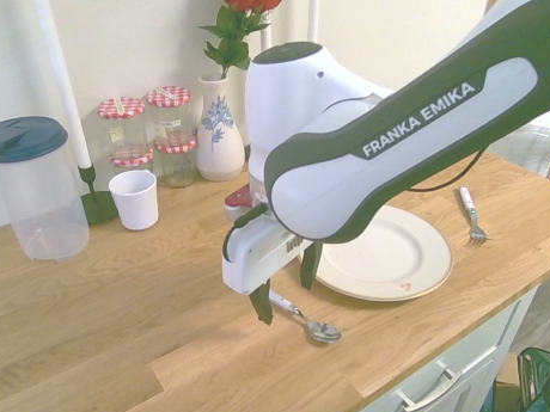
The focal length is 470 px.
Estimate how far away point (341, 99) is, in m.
0.432
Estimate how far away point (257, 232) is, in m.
0.513
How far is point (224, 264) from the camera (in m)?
0.530
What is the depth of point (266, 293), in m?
0.585
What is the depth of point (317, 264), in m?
0.657
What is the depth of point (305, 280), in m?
0.676
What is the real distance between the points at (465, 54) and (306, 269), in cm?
41.6
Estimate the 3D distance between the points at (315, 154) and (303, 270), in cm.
33.5
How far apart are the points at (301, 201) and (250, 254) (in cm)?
15.7
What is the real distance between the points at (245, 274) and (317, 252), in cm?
15.5
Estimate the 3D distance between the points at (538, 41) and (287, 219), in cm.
20.8
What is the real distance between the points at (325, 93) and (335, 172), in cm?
11.9
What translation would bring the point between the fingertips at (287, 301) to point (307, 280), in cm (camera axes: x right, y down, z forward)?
3.0, -2.9, 1.2
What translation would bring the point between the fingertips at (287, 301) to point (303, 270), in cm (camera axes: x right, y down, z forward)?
2.3, -4.3, 0.9
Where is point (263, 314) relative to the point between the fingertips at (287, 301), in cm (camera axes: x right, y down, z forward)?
-3.4, 1.2, -3.6
